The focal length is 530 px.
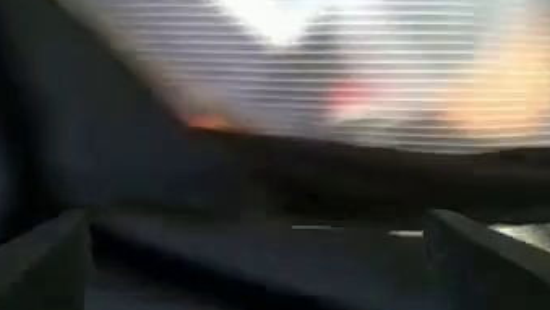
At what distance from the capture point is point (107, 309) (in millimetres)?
192

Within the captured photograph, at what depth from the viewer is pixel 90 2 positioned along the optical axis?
20.9 centimetres

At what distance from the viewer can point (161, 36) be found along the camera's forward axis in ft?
0.696

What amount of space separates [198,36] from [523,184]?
0.143m

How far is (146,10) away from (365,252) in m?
0.129

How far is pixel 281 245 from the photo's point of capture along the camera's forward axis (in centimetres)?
19.6

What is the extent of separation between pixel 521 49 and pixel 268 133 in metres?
0.111

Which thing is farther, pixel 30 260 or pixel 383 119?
pixel 383 119

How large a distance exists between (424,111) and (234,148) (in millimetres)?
79

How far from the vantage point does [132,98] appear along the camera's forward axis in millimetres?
209

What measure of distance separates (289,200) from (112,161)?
0.072 m

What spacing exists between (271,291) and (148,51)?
0.107 meters

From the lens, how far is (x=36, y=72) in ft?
0.663

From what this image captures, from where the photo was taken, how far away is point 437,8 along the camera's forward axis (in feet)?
0.737

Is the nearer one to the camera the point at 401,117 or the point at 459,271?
the point at 459,271

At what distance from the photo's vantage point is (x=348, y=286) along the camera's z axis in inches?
7.72

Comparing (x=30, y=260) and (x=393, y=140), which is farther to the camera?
(x=393, y=140)

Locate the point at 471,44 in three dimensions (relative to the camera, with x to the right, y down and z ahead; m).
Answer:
(0.080, -0.046, 0.226)

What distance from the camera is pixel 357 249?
199 millimetres

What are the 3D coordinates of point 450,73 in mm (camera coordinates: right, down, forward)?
(71, -34, 224)

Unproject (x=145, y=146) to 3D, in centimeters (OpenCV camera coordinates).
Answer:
(-5.3, -0.3, 20.7)
